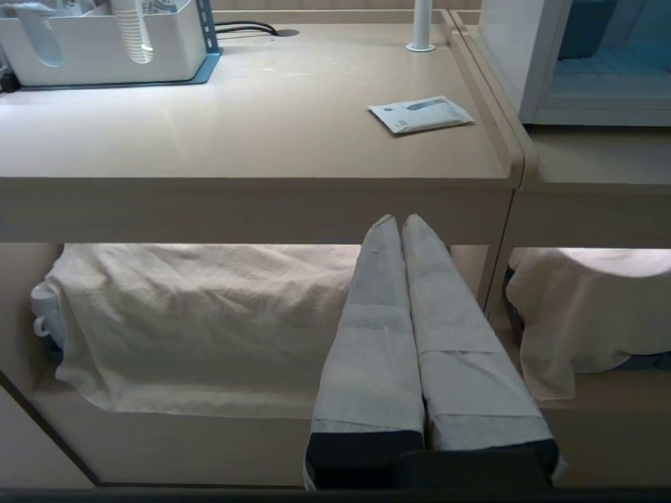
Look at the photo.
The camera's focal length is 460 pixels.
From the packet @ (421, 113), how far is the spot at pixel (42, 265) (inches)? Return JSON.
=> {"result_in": 30.4}
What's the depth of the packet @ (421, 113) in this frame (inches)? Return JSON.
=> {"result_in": 24.7}
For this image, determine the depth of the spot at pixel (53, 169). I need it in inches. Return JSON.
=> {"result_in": 21.9}
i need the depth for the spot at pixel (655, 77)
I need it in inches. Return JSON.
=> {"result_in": 22.8}
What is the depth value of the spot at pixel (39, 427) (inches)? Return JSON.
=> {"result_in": 36.3}
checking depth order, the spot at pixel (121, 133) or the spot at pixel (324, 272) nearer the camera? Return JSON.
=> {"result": "spot at pixel (121, 133)"}
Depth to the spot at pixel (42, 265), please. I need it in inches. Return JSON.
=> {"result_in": 36.0}
